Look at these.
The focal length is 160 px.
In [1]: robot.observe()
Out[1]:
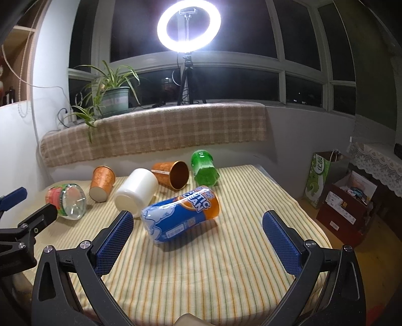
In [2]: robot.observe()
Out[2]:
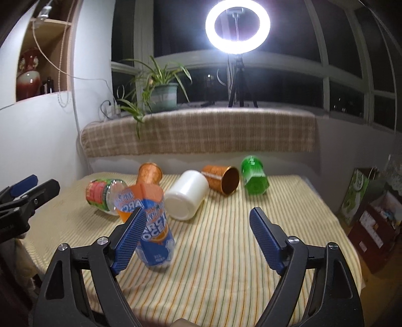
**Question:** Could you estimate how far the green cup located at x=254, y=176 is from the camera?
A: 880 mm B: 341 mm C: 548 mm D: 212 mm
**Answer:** B

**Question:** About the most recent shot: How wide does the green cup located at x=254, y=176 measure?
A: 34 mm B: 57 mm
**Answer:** B

